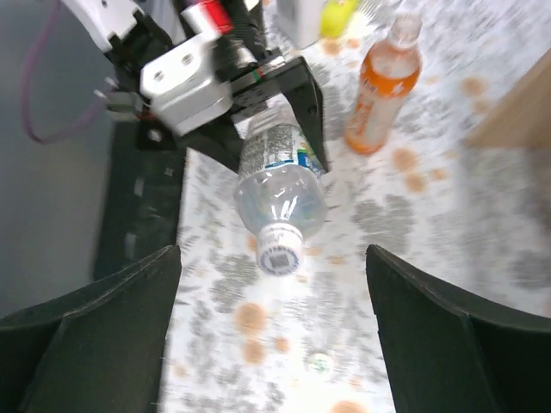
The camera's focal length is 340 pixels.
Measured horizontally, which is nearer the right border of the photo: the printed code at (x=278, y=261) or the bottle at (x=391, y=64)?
the bottle
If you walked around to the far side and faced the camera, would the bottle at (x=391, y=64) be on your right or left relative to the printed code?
left
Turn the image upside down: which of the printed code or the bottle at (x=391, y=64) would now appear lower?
the bottle
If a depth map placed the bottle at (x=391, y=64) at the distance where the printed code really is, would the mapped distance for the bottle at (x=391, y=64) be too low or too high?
too low
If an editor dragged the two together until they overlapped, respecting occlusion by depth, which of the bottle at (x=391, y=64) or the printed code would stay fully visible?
the printed code
